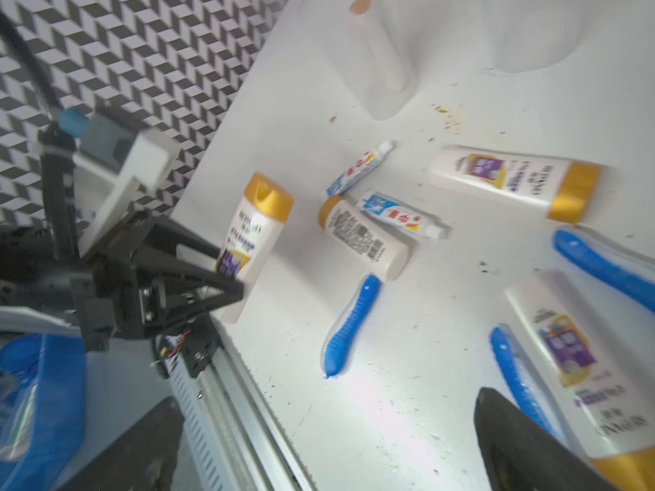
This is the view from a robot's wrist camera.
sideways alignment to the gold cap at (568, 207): right: 17.9cm
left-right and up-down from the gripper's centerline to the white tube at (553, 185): right: 17.4cm / up: 3.1cm
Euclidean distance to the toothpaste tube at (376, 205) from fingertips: 24.4cm
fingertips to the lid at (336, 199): 26.4cm
